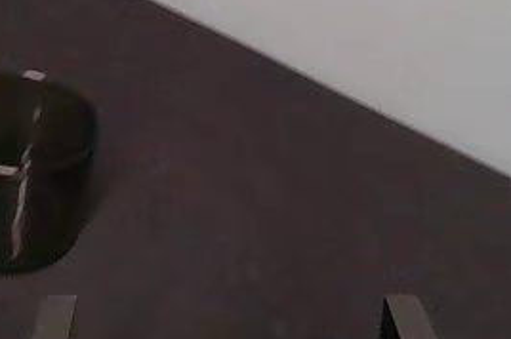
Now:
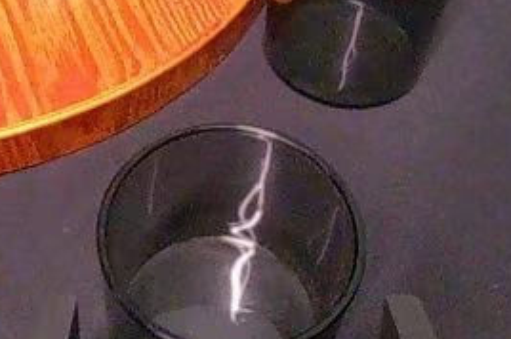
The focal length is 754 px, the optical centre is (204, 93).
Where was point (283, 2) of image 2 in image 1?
out of view
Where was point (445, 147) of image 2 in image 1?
[88, 306]
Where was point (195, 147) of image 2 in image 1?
out of view
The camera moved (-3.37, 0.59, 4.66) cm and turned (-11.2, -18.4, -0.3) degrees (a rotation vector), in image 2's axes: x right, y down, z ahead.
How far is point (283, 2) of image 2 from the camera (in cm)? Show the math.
Match in image 1: out of view, so can't triangulate
Depth ≈ 27.1 cm
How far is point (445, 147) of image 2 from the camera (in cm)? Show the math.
Match in image 1: (88, 306)
Lens distortion: small
Corrected for the turn = (88, 306) rotated by (11.2, 18.4, 0.3) degrees = (332, 153)
Disparity in x = 332 − 445 = -113 px
Pixels from centre = 332 − 204 = 128 px
Depth = (focal length × move right − pixels from centre × move ahead) / disparity = (754 × (-3.37) − 128 × 4.66) / (-113) = (-2540.98 − 596.48) / (-113) = -3137.46 / (-113) = 27.8 cm
